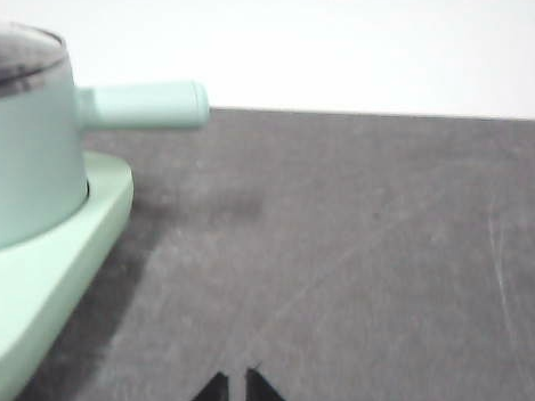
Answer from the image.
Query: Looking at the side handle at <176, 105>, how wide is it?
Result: Approx. 1.1 inches.
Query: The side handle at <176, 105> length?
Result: Approx. 3.2 inches.
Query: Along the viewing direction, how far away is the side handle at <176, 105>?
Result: Approx. 13.0 inches.
